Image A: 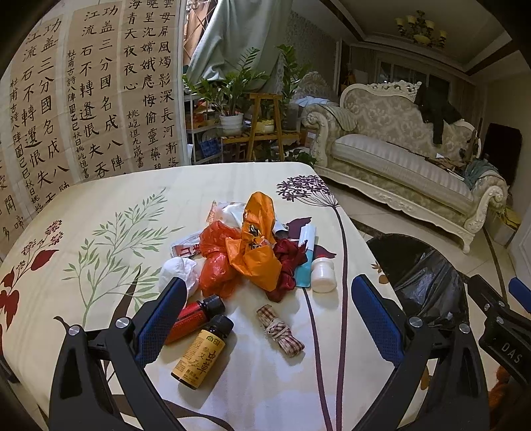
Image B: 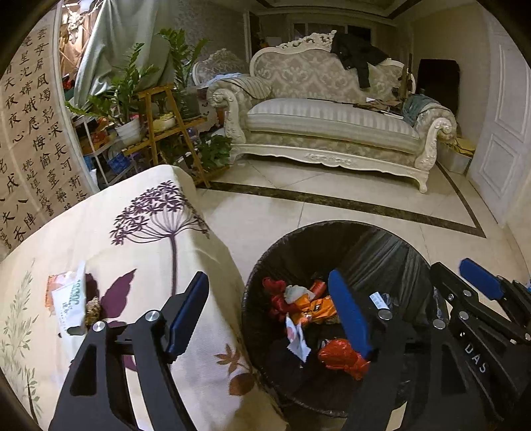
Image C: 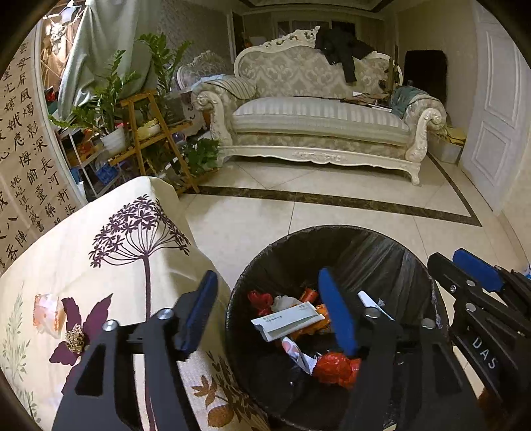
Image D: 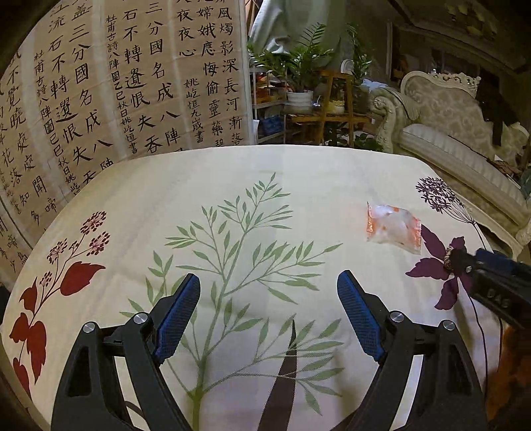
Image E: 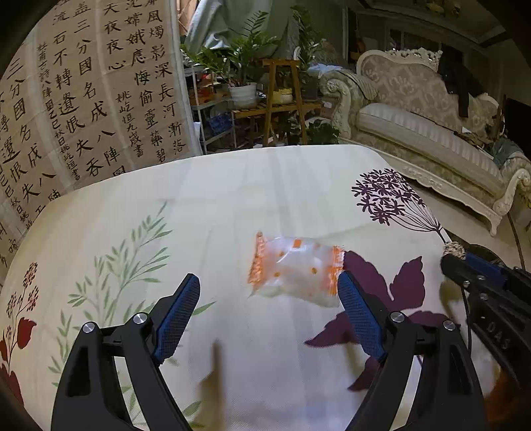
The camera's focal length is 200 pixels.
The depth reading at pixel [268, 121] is 101.2 cm.
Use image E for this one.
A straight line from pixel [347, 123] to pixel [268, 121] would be 67.7 cm long.
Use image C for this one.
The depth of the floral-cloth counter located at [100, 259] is 17.2 cm.
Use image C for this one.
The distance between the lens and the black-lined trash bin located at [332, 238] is 29.2 cm.
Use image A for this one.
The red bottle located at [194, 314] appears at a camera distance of 15.7 cm.
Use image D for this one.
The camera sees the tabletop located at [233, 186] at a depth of 27.1 cm.
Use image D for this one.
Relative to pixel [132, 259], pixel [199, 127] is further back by 62.2 cm.
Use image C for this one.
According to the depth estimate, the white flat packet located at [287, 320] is 22.2 cm from the camera.
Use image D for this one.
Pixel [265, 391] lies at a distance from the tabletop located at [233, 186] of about 23.9 cm.
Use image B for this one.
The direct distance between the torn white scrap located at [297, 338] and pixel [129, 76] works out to 132.1 cm.
